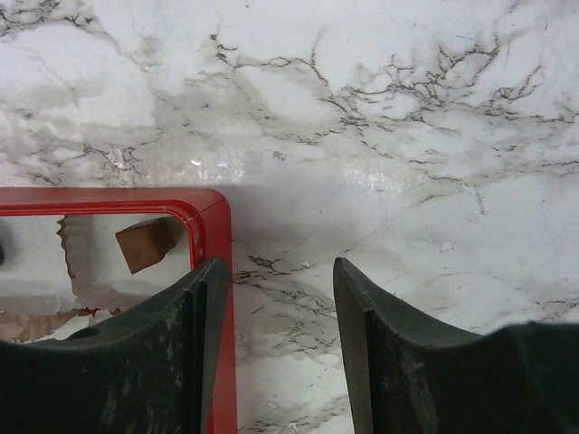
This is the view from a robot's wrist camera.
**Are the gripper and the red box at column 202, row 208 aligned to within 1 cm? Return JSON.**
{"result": false}

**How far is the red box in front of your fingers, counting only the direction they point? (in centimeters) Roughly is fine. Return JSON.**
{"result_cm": 2}

